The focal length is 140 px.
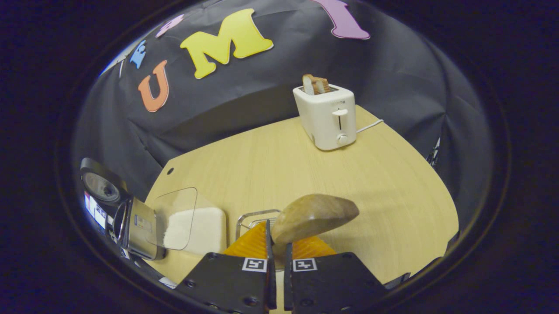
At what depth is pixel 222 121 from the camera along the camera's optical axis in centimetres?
57.7

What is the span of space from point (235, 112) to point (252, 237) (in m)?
0.564

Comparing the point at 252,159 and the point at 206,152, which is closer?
the point at 252,159

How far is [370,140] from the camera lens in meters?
0.322

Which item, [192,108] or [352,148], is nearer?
[352,148]

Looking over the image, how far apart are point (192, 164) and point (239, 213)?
0.431 m

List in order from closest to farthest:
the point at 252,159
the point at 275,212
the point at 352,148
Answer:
the point at 275,212 < the point at 352,148 < the point at 252,159

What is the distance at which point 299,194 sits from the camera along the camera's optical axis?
285 millimetres

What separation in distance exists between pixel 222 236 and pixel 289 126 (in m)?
0.459

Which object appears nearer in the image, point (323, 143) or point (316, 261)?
point (316, 261)

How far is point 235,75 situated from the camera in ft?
1.305

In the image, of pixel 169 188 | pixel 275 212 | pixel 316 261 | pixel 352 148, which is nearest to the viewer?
pixel 316 261

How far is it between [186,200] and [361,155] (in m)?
0.483

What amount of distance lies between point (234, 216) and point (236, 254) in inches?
8.89

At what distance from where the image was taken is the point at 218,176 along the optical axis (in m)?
0.429

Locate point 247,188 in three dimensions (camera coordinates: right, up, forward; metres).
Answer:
(-0.073, -0.050, 0.348)

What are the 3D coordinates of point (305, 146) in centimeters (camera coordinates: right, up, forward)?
(8.0, 7.7, 39.5)

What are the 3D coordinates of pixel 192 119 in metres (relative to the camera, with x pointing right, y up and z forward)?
(-0.405, 0.277, 0.564)

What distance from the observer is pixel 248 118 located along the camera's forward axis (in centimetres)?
55.9

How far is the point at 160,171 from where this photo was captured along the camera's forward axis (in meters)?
0.897

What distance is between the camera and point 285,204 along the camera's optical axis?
0.912ft

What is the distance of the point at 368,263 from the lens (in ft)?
0.456

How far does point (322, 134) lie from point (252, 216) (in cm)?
25.4
